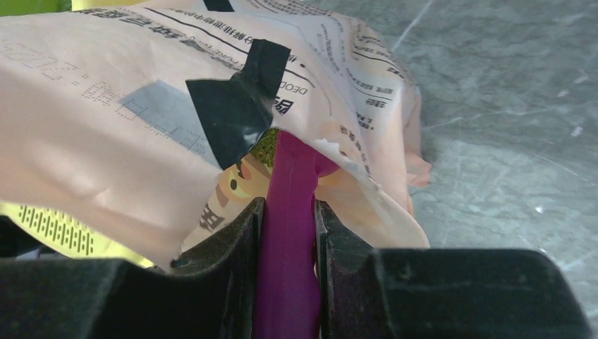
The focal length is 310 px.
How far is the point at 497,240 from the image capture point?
0.270 metres

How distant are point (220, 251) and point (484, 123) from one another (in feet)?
0.832

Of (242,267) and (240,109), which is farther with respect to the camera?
(240,109)

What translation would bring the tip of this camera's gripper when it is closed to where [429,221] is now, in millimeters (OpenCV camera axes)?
(123, 31, 138)

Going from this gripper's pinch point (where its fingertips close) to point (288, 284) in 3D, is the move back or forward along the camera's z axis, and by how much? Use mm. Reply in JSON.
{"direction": "back", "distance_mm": 51}

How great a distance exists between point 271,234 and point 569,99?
0.260 m

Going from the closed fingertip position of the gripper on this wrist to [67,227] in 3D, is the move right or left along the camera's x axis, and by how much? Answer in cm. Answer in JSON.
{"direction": "left", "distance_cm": 25.4}

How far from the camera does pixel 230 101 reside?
4.24 inches

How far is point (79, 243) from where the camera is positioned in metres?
0.327

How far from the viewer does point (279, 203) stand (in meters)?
0.128

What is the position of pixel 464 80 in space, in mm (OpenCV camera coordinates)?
(135, -74, 256)

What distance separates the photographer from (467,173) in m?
0.268

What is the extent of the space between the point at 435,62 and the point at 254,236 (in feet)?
0.760

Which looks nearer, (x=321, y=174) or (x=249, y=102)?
(x=249, y=102)

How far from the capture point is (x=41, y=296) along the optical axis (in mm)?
32

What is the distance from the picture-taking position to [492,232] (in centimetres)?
27.0

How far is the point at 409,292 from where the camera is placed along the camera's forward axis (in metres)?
0.032

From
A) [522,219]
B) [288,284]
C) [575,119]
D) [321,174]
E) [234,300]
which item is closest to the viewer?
[234,300]

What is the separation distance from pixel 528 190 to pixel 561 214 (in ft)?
0.103

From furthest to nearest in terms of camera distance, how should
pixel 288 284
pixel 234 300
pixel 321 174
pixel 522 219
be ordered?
1. pixel 522 219
2. pixel 321 174
3. pixel 288 284
4. pixel 234 300

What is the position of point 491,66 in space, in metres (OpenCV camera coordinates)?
(0.153, -0.083, 0.248)

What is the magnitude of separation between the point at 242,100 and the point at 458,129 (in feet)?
0.723

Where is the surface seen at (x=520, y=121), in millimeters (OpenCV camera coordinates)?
(177, -38, 248)

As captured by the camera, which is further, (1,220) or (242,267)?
(1,220)

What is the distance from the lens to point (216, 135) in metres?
0.103

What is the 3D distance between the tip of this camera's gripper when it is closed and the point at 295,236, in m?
0.036

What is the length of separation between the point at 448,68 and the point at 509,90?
2.00 inches
